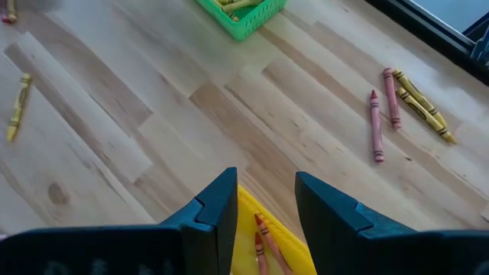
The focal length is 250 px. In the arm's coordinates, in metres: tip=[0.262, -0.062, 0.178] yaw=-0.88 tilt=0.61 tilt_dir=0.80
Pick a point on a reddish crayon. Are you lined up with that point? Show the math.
Reddish crayon: at (387, 72)
Going straight down, the gripper lands at: (270, 193)
Offset right in the picture ≈ 0.153 m
Offset up in the picture ≈ 0.152 m
Picture right, in the arm's axes = (cos(yaw), sin(yaw)) = (cos(-0.88), sin(-0.88)) = (0.637, -0.771)
Picture up, in the arm's axes = (-sin(yaw), cos(yaw)) = (0.771, 0.637)
Move = offset right * picture right + offset up * picture up = 0.153 * (0.637, -0.771) + 0.152 * (0.771, 0.637) = (0.215, -0.021) m
New position = tip + move = (0.262, -0.062) + (0.215, -0.021) = (0.477, -0.083) m
Length of the move = sqrt(0.215^2 + (-0.021)^2) = 0.216 m
Lined up (within 0.02 m)? 0.216 >= 0.02, so no
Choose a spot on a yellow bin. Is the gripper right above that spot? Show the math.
Yellow bin: at (293, 247)
Going straight down, the gripper lands at: (270, 193)
Offset right in the picture ≈ 0.023 m
Offset up in the picture ≈ -0.060 m
Picture right, in the arm's axes = (cos(yaw), sin(yaw)) = (cos(-0.88), sin(-0.88)) = (0.637, -0.771)
Picture up, in the arm's axes = (-sin(yaw), cos(yaw)) = (0.771, 0.637)
Move = offset right * picture right + offset up * picture up = 0.023 * (0.637, -0.771) + (-0.060) * (0.771, 0.637) = (-0.032, -0.056) m
New position = tip + move = (0.262, -0.062) + (-0.032, -0.056) = (0.230, -0.118) m
Length of the move = sqrt((-0.032)^2 + (-0.056)^2) = 0.064 m
Lined up (within 0.02 m)? 0.064 >= 0.02, so no
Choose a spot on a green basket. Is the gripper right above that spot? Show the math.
Green basket: at (254, 14)
Going straight down, the gripper lands at: (270, 193)
Offset right in the picture ≈ -0.016 m
Offset up in the picture ≈ 0.203 m
Picture right, in the arm's axes = (cos(yaw), sin(yaw)) = (cos(-0.88), sin(-0.88)) = (0.637, -0.771)
Picture up, in the arm's axes = (-sin(yaw), cos(yaw)) = (0.771, 0.637)
Move = offset right * picture right + offset up * picture up = -0.016 * (0.637, -0.771) + 0.203 * (0.771, 0.637) = (0.146, 0.142) m
New position = tip + move = (0.262, -0.062) + (0.146, 0.142) = (0.408, 0.080) m
Length of the move = sqrt(0.146^2 + 0.142^2) = 0.204 m
Lined up (within 0.02 m)? 0.204 >= 0.02, so no
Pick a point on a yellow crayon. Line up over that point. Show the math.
Yellow crayon: at (440, 129)
Going straight down, the gripper lands at: (270, 193)
Offset right in the picture ≈ 0.207 m
Offset up in the picture ≈ 0.075 m
Picture right, in the arm's axes = (cos(yaw), sin(yaw)) = (cos(-0.88), sin(-0.88)) = (0.637, -0.771)
Picture up, in the arm's axes = (-sin(yaw), cos(yaw)) = (0.771, 0.637)
Move = offset right * picture right + offset up * picture up = 0.207 * (0.637, -0.771) + 0.075 * (0.771, 0.637) = (0.190, -0.112) m
New position = tip + move = (0.262, -0.062) + (0.190, -0.112) = (0.452, -0.174) m
Length of the move = sqrt(0.190^2 + (-0.112)^2) = 0.221 m
Lined up before moving (within 0.02 m)? 0.221 >= 0.02, so no
